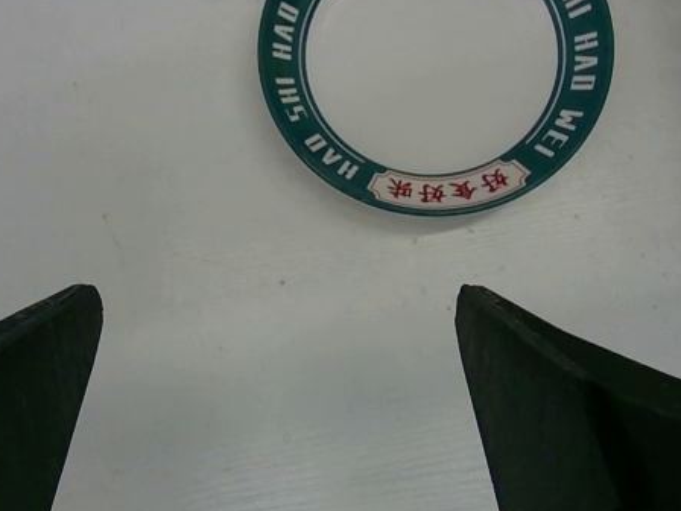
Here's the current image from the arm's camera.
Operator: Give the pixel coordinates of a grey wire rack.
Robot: not in frame
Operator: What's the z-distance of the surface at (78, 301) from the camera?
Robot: 13.3 cm
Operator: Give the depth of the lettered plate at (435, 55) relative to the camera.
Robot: 36.3 cm
